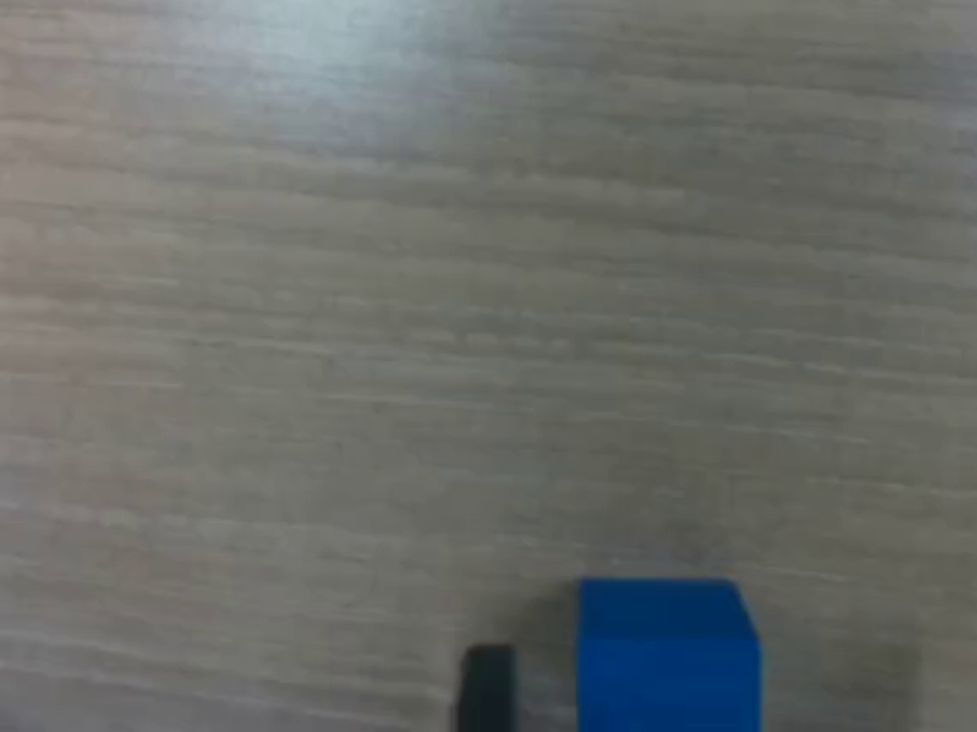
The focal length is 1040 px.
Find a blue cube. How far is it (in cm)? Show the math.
Location: (669, 647)
Edges: (578, 655), (760, 655)
Size in the image = 760 - 578 = 182 px
True size ≈ 2.5 cm
Depth = focal length × true size / size in the image = 1040 × 2.5 / 182 = 14.3 cm
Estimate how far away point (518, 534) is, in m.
0.171
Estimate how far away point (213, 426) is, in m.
0.171
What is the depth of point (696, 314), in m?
0.168
